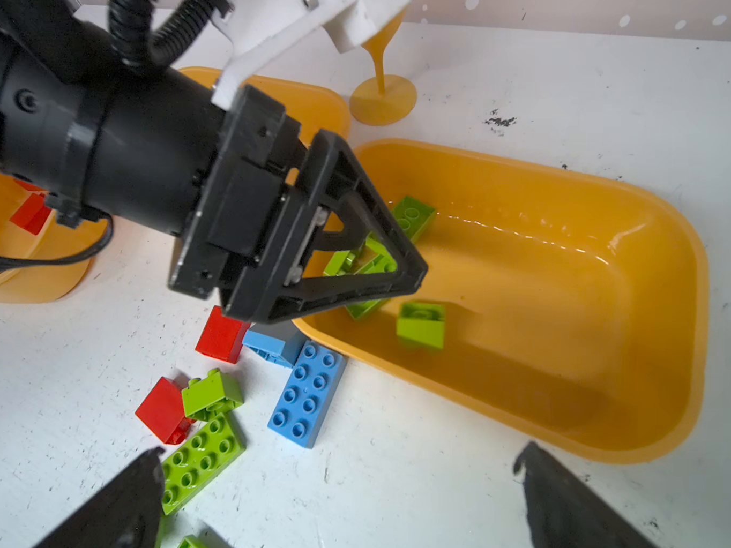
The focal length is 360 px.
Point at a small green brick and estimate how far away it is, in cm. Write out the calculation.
Location: (198, 461)
Edges: (181, 446), (211, 479)
Size in pixels = √((211 - 181)² + (479 - 446)²) = 45 px
Physical size ≈ 3.3 cm
Depth = focal length × physical size / size in pixels = 360 × 3.3 / 45 = 26.4 cm
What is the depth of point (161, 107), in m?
0.12
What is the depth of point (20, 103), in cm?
10.4
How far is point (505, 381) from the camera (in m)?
0.25
